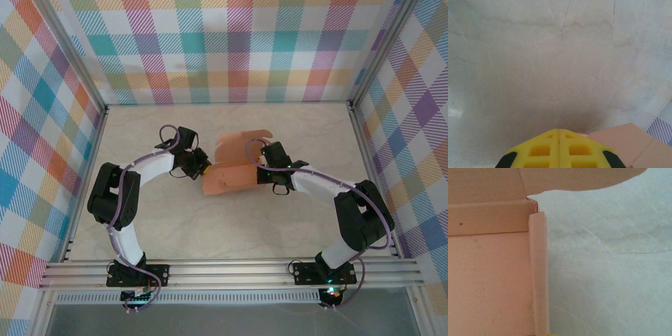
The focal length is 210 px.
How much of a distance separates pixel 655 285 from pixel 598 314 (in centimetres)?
4.4

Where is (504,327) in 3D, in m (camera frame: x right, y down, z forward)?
(-0.032, 0.044, 0.115)

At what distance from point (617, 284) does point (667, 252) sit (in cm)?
4.1

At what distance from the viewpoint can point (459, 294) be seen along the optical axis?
11.7cm

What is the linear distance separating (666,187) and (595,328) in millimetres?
113

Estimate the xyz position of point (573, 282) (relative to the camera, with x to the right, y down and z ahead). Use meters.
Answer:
(0.009, 0.022, 0.152)

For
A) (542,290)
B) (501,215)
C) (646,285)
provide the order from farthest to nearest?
(646,285) → (501,215) → (542,290)

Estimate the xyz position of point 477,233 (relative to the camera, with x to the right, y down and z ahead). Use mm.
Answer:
(-49, -11, 120)

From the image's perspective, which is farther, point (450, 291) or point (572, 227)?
point (572, 227)

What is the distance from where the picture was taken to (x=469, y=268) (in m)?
0.119

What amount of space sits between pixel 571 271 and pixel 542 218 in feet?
0.259

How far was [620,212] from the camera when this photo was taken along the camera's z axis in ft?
0.525

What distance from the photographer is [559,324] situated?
0.481ft

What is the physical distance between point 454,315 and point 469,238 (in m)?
0.047

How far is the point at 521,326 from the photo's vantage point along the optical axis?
4.55 inches

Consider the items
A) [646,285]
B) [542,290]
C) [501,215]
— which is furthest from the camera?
[646,285]

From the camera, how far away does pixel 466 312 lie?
4.54 inches

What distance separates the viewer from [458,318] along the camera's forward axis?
115 millimetres

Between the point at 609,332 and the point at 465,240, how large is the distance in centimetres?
11.3

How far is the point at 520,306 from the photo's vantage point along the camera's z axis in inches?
4.59

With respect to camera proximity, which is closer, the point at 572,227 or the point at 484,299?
the point at 484,299

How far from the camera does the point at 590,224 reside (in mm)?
160
